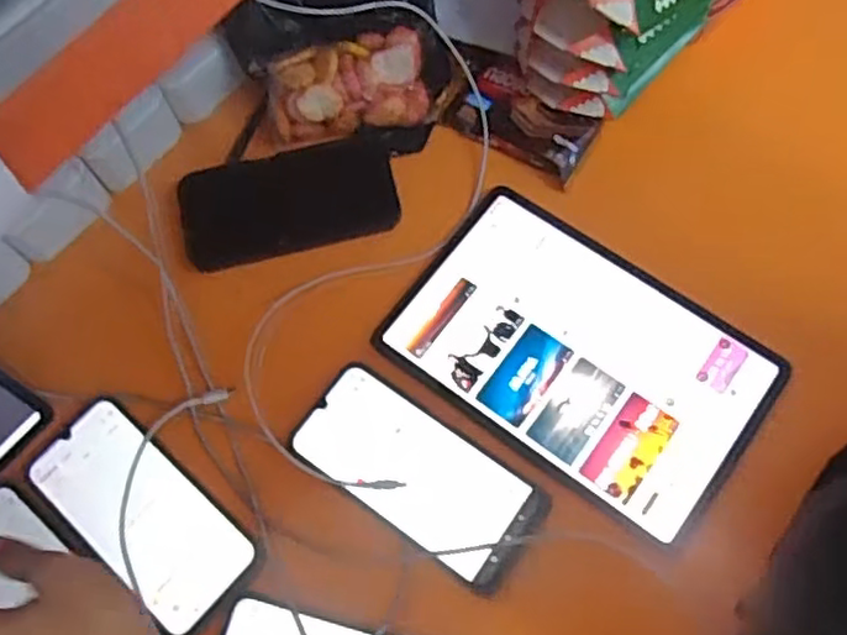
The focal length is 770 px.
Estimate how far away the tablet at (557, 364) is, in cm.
54.6
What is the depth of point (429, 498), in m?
0.512
